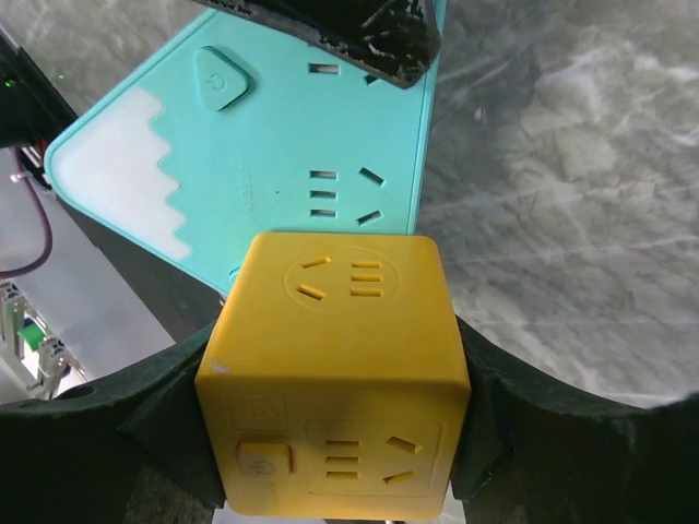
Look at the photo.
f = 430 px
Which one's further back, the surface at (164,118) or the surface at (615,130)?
The surface at (615,130), I'd say.
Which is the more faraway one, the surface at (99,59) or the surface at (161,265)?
I think the surface at (161,265).
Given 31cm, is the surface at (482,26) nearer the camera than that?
Yes
